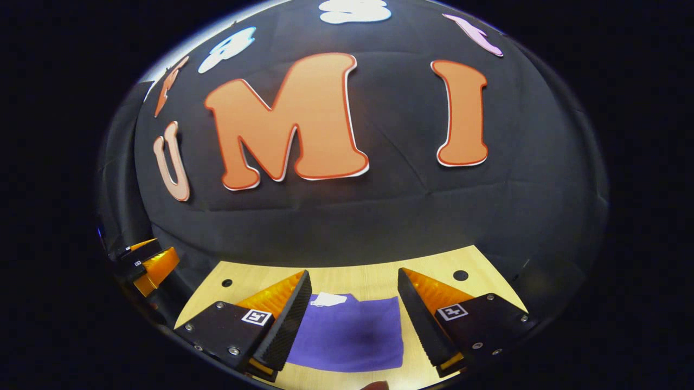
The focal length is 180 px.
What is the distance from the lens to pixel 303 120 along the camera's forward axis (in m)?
0.285

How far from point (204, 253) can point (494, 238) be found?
1248 millimetres

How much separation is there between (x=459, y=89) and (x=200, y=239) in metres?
0.949

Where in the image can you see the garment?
(349, 333)

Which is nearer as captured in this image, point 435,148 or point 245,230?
point 435,148

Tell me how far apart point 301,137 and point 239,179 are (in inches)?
7.51

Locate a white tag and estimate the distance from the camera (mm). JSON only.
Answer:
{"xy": [328, 299], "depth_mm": 425}

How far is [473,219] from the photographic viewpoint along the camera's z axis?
44.8cm

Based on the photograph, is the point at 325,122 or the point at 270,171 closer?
the point at 325,122

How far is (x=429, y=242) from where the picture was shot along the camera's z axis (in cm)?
50.6

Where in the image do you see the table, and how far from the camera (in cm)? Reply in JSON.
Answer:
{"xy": [434, 265], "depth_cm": 51.5}

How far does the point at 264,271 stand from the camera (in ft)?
1.853

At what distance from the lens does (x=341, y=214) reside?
41.6 cm

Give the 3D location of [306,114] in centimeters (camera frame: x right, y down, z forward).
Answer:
(-7.7, -17.8, 27.9)

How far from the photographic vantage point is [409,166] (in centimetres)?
34.5

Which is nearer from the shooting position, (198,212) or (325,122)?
(325,122)

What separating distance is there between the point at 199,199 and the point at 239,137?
0.924ft

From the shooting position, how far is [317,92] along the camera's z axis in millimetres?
255

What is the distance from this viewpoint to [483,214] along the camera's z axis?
1.436 feet

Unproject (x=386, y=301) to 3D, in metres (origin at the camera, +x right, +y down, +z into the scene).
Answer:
(0.106, 0.314, 0.394)
